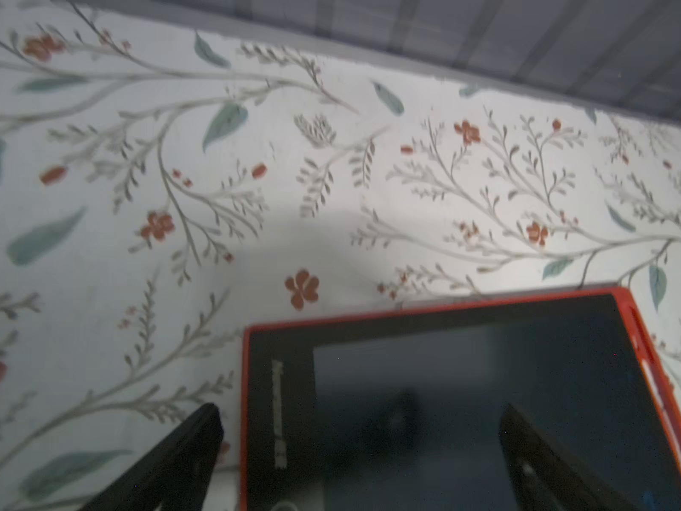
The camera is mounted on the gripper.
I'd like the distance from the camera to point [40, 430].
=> Approximately 0.107 m
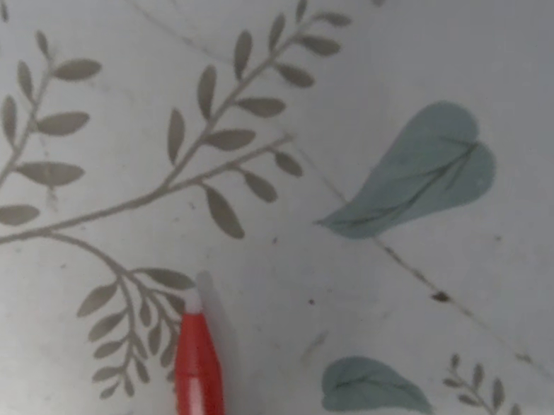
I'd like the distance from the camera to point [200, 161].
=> Approximately 0.084 m
